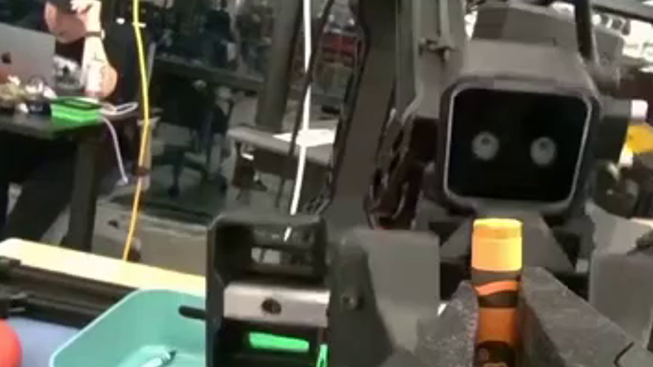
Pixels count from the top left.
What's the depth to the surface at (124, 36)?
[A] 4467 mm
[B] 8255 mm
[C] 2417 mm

C

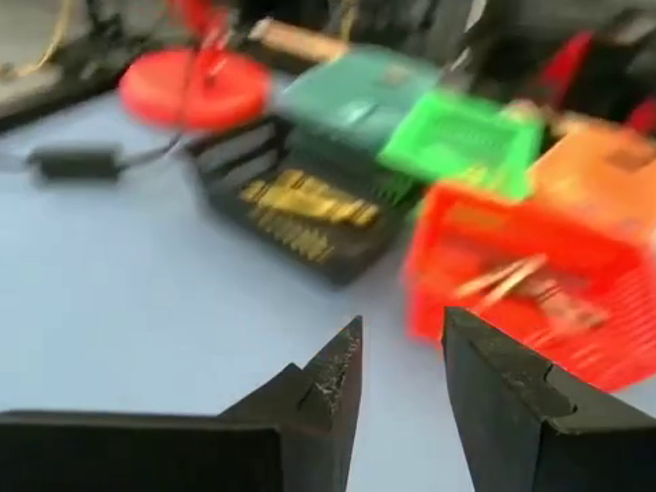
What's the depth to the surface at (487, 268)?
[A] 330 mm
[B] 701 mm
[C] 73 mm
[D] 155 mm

A

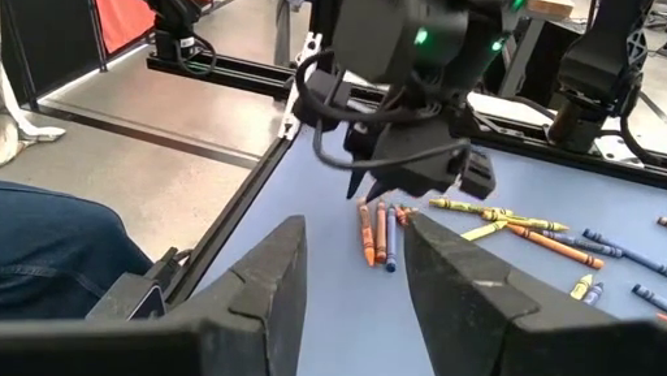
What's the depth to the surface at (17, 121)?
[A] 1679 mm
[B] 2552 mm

A

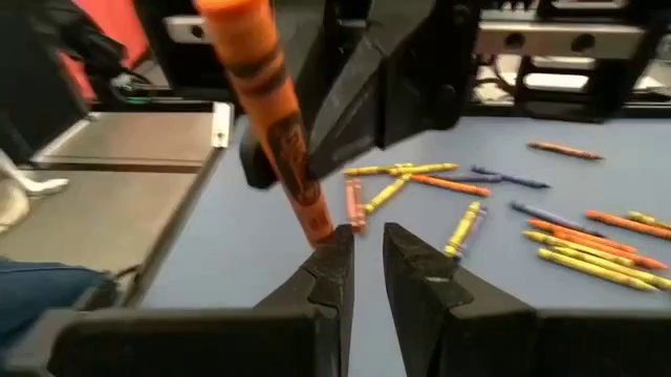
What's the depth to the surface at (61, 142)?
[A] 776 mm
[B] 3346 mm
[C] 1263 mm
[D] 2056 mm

D

